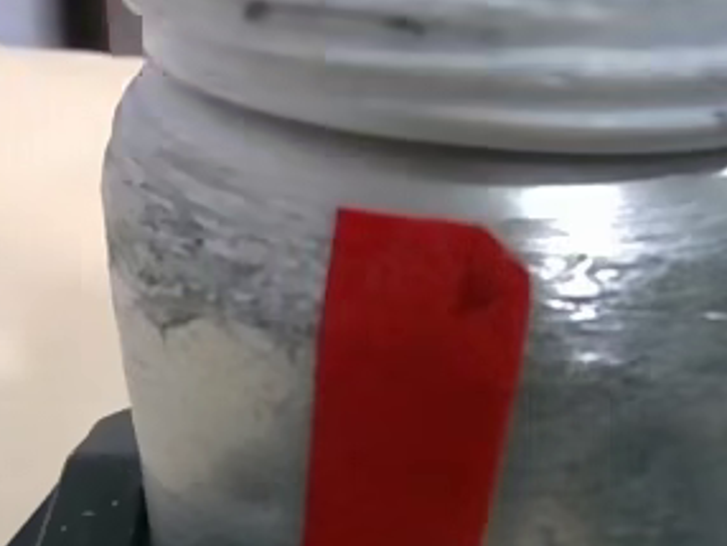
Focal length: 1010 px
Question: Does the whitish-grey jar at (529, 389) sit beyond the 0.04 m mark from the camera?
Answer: yes

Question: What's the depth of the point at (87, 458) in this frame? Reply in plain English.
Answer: Around 0.076 m.

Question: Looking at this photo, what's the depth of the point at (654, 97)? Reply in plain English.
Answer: Maybe 0.054 m.

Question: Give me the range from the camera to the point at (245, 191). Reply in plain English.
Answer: Roughly 0.056 m.

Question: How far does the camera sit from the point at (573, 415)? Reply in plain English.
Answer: Approximately 0.055 m.

